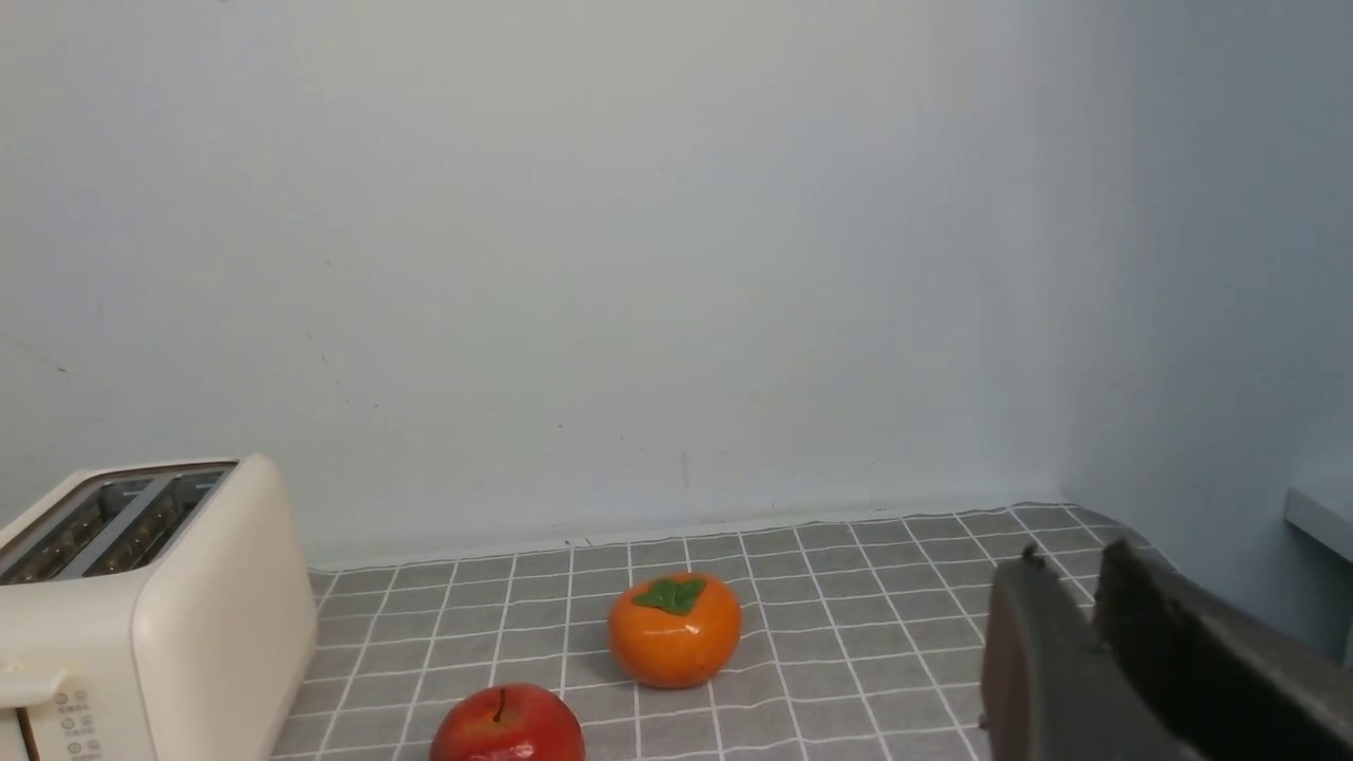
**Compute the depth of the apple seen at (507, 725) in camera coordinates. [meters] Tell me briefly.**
The camera is separated from the apple seen at (507, 725) by 0.492 meters.

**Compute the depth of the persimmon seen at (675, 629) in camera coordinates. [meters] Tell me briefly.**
The camera is separated from the persimmon seen at (675, 629) by 0.592 meters.

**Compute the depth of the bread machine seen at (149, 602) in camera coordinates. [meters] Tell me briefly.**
The camera is separated from the bread machine seen at (149, 602) by 0.435 meters.

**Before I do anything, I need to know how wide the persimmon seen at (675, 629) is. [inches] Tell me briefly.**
In reality, the persimmon seen at (675, 629) is 3.3 inches wide.

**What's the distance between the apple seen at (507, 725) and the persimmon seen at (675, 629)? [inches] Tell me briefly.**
The distance from the apple seen at (507, 725) to the persimmon seen at (675, 629) is 5.2 inches.

